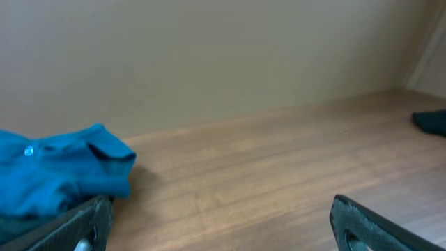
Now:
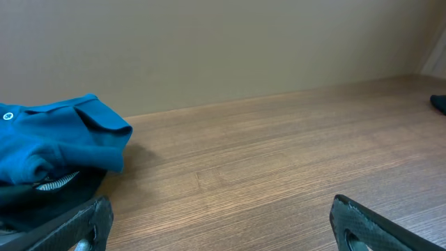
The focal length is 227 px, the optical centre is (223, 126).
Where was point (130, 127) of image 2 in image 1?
[134, 154]
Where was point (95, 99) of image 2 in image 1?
[103, 129]
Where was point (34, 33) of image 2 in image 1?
[46, 66]
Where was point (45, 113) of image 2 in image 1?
[62, 150]
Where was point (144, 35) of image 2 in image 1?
[145, 64]
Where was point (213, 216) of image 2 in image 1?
[209, 235]
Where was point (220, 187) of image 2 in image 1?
[216, 208]
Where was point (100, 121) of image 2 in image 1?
[107, 151]
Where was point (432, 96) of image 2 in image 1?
[413, 113]
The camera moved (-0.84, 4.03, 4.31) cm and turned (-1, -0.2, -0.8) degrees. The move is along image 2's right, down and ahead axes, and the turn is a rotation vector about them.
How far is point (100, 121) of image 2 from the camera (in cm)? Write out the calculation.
Same point in image 1: (107, 151)
Lens distortion: small
Without the rotation = (107, 151) rotated by (1, 0.2, 0.8) degrees = (108, 145)
Parallax in y = 145 − 121 = 24 px
Pixels from centre = 145 − 126 = 19 px
Depth = (focal length × move down − pixels from centre × move ahead) / parallax = (227 × 4.03 − 19 × 4.31) / 24 = (914.81 − 81.89) / 24 = 832.92 / 24 = 34.7 cm
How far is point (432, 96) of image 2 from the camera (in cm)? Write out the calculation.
Same point in image 1: (413, 113)
Lens distortion: small
Without the rotation = (413, 113) rotated by (1, 0.2, 0.8) degrees = (415, 112)
Parallax in x = 415 − 432 = -17 px
Pixels from centre = 415 − 223 = 192 px
Depth = (focal length × move right − pixels from centre × move ahead) / parallax = (227 × (-0.84) − 192 × 4.31) / (-17) = (-190.68 − 827.52) / (-17) = -1018.2 / (-17) = 59.9 cm
